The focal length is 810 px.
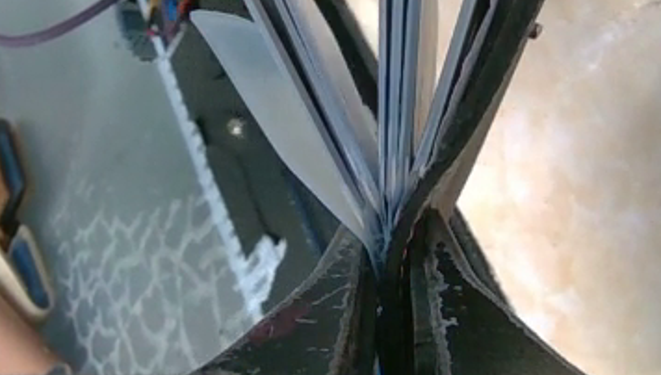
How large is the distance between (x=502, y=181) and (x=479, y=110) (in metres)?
0.174

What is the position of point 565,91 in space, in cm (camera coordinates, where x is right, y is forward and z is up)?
(7.8, 25.8, 3.2)

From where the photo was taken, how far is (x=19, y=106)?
25.82 inches

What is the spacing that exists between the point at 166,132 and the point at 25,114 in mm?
231

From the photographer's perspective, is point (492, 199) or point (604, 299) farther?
point (492, 199)

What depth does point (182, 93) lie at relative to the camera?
450mm

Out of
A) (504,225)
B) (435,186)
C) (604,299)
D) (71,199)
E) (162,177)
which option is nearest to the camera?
(435,186)

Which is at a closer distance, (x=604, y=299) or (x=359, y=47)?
(x=604, y=299)

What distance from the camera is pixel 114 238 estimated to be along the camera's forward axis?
1.722 feet

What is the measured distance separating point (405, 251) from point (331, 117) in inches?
0.90

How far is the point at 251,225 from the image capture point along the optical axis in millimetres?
399

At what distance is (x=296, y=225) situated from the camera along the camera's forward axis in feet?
1.220

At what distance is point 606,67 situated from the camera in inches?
9.67

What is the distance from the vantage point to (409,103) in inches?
4.61

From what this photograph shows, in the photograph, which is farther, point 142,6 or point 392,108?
point 142,6

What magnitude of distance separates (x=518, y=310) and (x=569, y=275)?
0.085ft

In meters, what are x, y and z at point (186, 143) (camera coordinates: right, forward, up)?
(-0.077, 0.449, 0.025)

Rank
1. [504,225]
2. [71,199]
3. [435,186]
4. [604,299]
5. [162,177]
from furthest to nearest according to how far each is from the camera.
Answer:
[71,199]
[162,177]
[504,225]
[604,299]
[435,186]

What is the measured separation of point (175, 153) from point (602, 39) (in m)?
0.276

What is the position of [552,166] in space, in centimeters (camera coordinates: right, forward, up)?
(7.5, 26.5, 0.7)

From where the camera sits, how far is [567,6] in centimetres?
25.6

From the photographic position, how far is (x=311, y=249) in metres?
0.362

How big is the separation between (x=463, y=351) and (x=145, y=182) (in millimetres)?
425
